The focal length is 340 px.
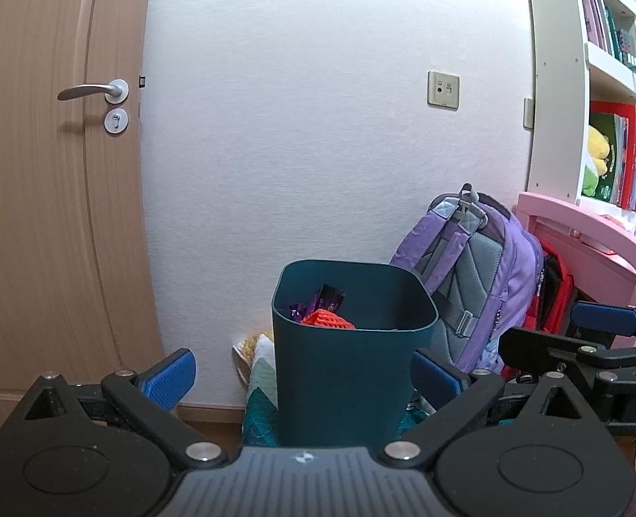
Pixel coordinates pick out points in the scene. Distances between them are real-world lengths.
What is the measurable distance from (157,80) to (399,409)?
2.693 ft

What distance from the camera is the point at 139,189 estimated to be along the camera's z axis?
2.155ft

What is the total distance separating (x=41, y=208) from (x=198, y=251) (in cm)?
40.7

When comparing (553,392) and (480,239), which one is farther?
(480,239)

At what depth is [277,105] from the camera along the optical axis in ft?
2.311

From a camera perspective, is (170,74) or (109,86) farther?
(170,74)

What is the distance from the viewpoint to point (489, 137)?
764mm

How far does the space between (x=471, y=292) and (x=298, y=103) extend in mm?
534

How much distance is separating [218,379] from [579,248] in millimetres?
1027

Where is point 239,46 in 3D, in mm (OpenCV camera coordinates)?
(-170, -478, 646)

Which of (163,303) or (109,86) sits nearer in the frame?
(109,86)

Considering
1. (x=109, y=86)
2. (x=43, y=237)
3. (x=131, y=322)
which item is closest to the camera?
(x=109, y=86)

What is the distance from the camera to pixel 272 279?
848 mm

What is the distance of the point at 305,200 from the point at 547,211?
593 millimetres

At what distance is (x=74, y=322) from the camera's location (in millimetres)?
677

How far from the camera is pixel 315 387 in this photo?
43.0 cm

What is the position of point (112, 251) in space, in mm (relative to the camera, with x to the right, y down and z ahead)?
(-459, -20, 665)

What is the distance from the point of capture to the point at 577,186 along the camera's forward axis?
1.996 ft

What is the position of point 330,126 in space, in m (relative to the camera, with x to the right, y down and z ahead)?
(0.029, -0.299, 0.732)

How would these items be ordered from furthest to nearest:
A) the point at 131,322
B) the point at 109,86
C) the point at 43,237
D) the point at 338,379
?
1. the point at 131,322
2. the point at 43,237
3. the point at 109,86
4. the point at 338,379

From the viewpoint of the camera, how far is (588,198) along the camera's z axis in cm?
61.9

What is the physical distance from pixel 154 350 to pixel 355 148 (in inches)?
27.85

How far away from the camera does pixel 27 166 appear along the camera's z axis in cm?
52.3
